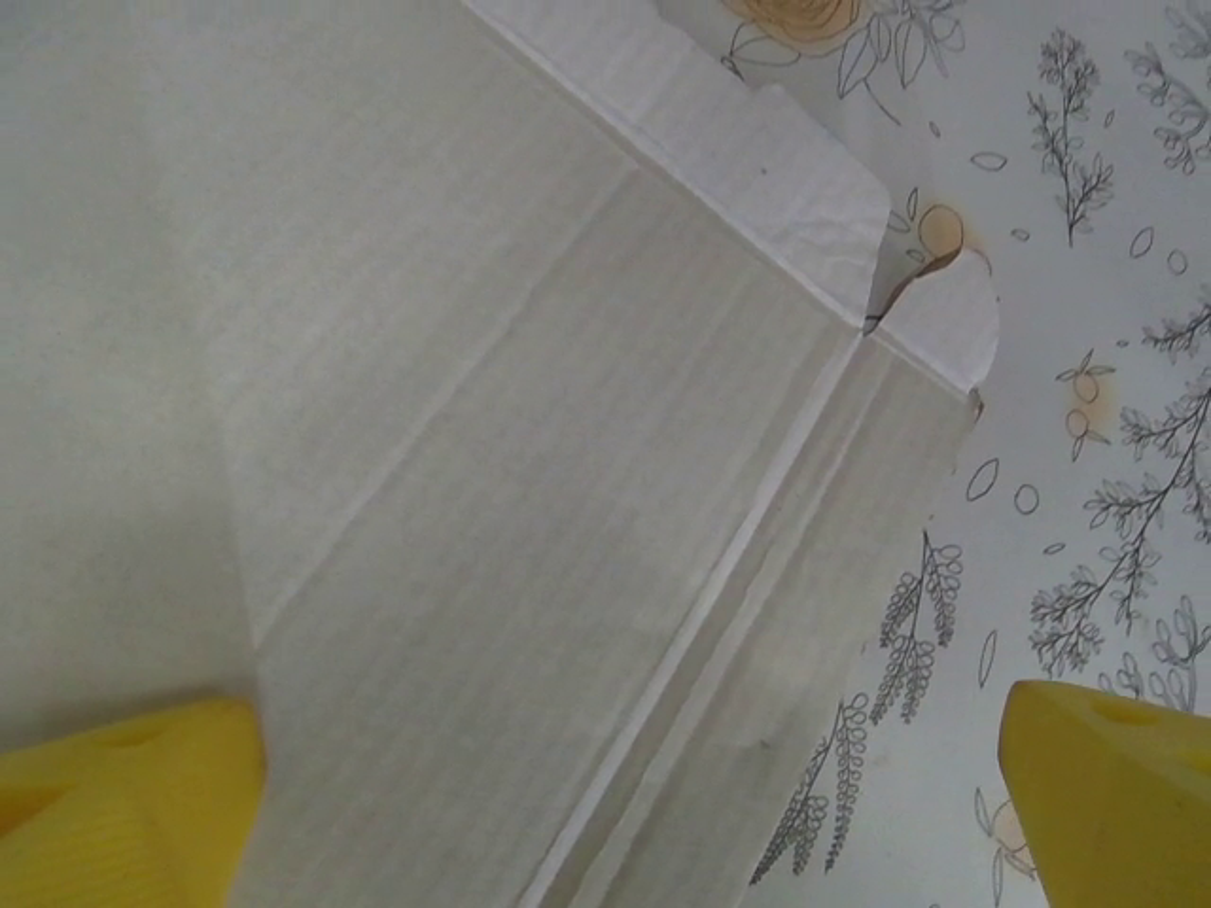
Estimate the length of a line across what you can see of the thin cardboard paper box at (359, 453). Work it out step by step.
Real span: about 15.3 cm
Opposite edges: (12, 453), (952, 453)
Span in pixels = 952 - 12 = 940 px
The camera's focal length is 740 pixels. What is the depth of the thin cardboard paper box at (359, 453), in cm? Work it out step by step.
Depth = focal length * real span / span in pixels = 740 * 15.3 / 940 = 12.0 cm
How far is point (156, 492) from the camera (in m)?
0.100
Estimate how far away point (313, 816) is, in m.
0.099
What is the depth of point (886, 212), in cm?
14.9
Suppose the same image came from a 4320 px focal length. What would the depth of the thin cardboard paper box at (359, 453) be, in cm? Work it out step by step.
Depth = focal length * real span / span in pixels = 4320 * 15.3 / 940 = 70.3 cm
